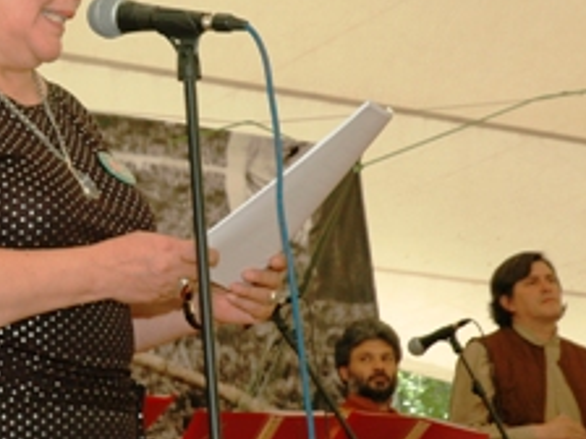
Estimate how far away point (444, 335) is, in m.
7.474
